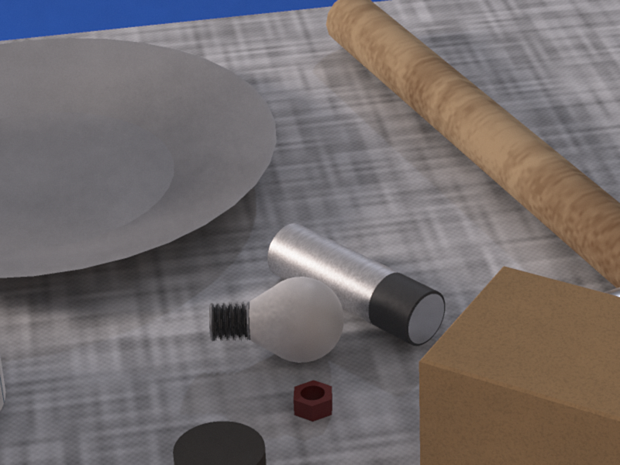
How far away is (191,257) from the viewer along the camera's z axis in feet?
2.380

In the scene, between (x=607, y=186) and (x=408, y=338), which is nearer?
(x=408, y=338)

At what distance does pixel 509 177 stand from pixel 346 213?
66mm

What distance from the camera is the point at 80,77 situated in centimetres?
83.5

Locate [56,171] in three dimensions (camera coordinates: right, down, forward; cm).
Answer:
(-10.5, -2.5, 77.9)

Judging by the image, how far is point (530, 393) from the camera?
531mm

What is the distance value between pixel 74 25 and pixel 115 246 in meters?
2.215

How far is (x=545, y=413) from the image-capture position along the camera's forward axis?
1.744 ft

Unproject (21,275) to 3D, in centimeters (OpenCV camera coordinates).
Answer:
(-10.4, 1.6, 68.4)

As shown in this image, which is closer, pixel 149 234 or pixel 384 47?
pixel 149 234

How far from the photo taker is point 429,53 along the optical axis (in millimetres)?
810

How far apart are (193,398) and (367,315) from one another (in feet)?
0.231

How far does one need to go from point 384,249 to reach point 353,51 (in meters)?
0.150

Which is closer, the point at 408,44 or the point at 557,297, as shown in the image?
the point at 557,297

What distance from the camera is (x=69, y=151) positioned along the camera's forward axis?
79.3cm

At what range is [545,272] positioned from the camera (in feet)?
2.319

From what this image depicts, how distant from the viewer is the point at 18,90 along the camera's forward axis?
831 mm
